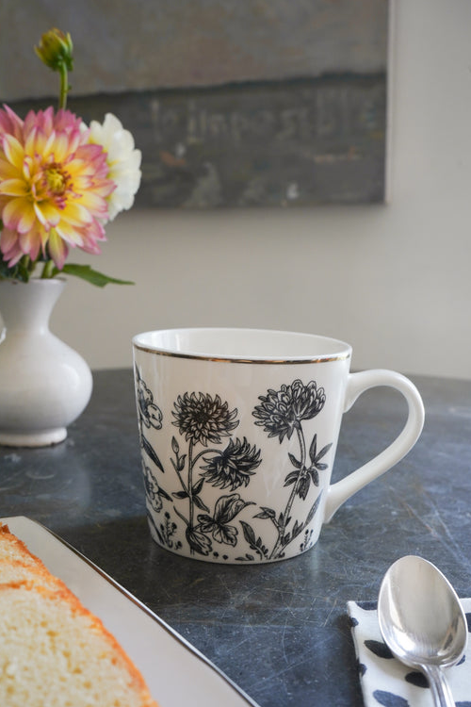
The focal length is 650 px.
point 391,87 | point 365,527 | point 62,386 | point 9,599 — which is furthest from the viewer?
point 391,87

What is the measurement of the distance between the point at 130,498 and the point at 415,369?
146cm

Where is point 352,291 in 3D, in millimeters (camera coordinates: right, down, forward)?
(339, -178, 1883)

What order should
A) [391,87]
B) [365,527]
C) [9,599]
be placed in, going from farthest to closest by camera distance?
[391,87], [365,527], [9,599]

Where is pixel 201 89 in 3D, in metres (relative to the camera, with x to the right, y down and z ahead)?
(-0.10, -0.74, 1.83)

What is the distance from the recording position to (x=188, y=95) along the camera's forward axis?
1842 millimetres

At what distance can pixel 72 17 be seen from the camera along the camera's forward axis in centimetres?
192

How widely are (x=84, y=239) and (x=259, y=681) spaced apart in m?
0.45

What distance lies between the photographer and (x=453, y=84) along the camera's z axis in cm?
173

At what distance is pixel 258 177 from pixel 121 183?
3.90ft

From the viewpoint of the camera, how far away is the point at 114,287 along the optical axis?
2044mm

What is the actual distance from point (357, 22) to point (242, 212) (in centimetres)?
57

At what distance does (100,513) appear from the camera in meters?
0.48

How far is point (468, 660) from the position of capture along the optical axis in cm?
29

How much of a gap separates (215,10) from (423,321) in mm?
1035

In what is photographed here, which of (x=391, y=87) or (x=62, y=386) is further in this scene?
(x=391, y=87)

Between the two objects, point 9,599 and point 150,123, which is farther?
point 150,123

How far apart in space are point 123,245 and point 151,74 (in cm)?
49

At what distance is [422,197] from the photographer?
1.80 meters

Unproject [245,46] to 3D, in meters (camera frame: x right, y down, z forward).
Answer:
(0.03, -0.83, 1.78)

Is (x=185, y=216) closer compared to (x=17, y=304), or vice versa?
(x=17, y=304)

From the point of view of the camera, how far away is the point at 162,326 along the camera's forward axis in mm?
2068

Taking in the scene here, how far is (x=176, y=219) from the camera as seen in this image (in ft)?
6.40
